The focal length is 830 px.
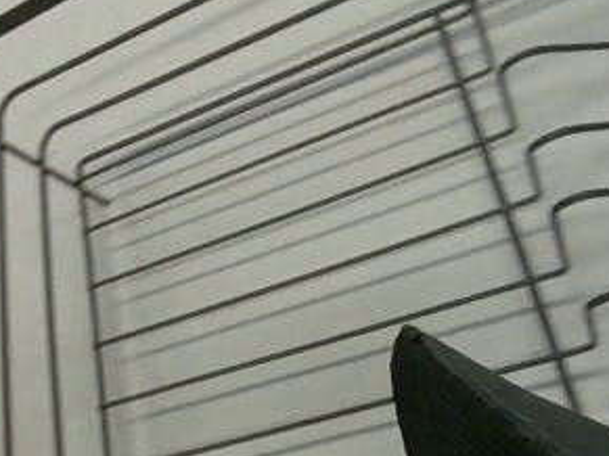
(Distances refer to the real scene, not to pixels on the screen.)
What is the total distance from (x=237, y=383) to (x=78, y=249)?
4.81 inches

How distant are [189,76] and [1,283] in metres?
0.15

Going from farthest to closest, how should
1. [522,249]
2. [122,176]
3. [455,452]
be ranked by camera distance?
[122,176], [522,249], [455,452]

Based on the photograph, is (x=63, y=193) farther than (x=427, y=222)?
Yes

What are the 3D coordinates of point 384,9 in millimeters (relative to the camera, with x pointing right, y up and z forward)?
(37, 106, 410)

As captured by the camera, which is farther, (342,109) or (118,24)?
(118,24)

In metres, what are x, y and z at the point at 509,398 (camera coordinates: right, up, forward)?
(0.027, -0.022, 0.113)

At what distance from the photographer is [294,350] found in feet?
1.18

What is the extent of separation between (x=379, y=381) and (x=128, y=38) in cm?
24.9

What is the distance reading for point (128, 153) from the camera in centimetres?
43.8

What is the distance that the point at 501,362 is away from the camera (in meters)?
0.33

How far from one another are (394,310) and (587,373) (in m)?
0.08

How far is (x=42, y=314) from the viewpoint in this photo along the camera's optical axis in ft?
1.38

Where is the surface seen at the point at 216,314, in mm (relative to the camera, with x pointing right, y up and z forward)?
(-41, -40, 382)

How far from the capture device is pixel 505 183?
0.36m

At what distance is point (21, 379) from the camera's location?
1.345 feet

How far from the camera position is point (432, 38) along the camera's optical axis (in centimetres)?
39.4

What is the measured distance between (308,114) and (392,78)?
42 mm

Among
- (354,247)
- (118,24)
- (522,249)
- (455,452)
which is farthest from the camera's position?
(118,24)

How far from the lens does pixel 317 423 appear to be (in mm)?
348

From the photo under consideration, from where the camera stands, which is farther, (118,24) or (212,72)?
(118,24)

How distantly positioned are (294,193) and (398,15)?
0.10m

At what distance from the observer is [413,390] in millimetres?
144
